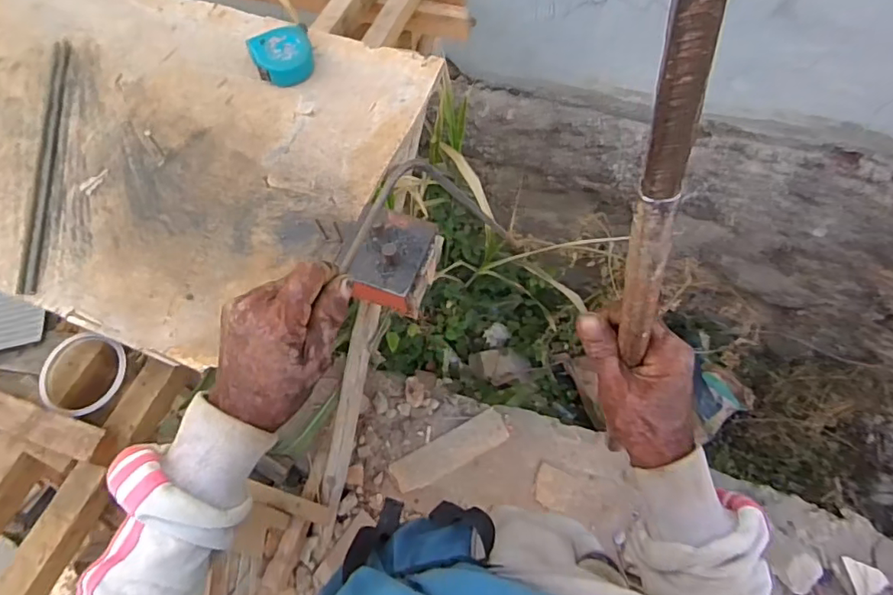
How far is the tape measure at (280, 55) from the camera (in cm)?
73.3
